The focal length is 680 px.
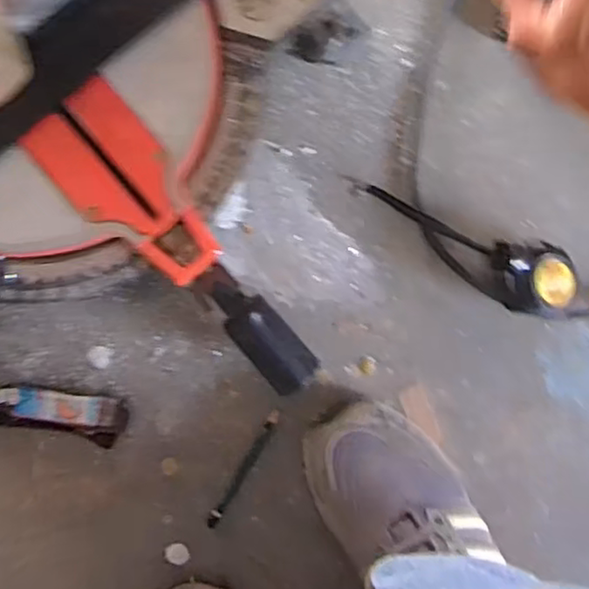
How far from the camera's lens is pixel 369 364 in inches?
22.49

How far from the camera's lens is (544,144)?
55.5 centimetres

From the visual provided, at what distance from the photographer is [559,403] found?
594 millimetres

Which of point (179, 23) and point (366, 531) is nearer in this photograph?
point (179, 23)

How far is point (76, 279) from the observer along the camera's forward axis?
48.7 centimetres

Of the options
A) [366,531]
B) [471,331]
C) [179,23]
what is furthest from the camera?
[471,331]

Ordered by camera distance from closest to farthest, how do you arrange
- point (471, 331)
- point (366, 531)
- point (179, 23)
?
point (179, 23)
point (366, 531)
point (471, 331)

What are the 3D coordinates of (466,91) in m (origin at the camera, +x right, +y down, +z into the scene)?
(0.143, -0.170, 0.551)

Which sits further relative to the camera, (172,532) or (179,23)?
(172,532)

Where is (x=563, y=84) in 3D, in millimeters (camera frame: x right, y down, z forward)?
(159, -125, 392)

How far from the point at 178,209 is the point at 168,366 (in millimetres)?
146

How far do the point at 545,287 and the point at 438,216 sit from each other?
10.0 centimetres

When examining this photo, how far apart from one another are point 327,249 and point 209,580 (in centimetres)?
28.9

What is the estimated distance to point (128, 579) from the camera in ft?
1.892

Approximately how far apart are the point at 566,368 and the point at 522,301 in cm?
9.2

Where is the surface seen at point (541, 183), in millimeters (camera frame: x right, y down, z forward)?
(207, -94, 563)

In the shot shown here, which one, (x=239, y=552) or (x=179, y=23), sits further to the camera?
(x=239, y=552)

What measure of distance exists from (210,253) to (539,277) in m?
0.260

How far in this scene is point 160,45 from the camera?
1.472 ft

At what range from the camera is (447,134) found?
55.5cm

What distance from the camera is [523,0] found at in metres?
0.390

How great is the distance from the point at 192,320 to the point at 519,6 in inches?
13.10

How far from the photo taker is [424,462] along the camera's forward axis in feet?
1.787
